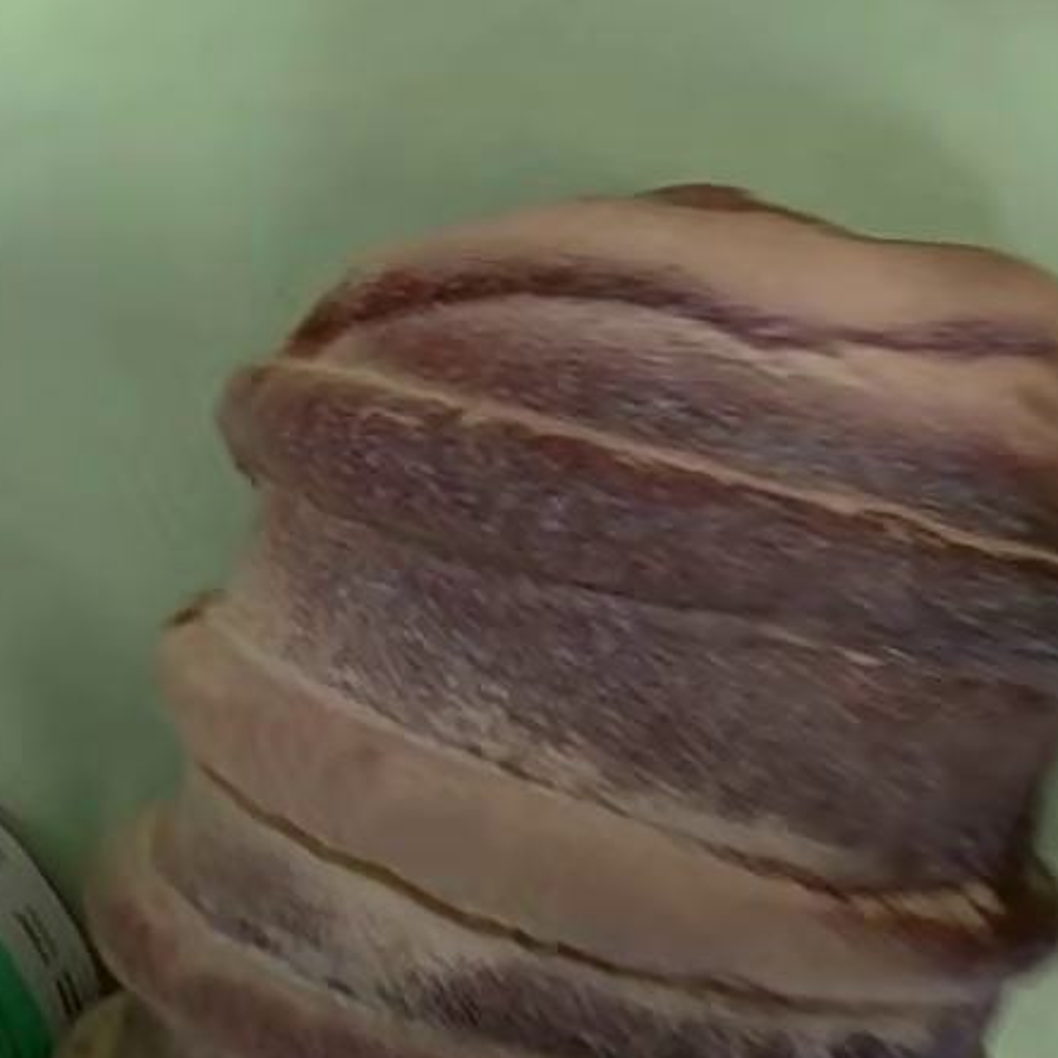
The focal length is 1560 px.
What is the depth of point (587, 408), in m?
0.101
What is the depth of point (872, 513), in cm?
9.7
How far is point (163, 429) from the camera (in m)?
0.142
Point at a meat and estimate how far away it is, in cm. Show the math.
Pixel: (580, 908)
Endpoints: (185, 774), (999, 1002)
Apparent size = √((999 − 185)² + (1002 − 774)²) = 845 px
Actual size ≈ 5.7 cm
Depth = focal length × actual size / apparent size = 1560 × 5.7 / 845 = 10.5 cm
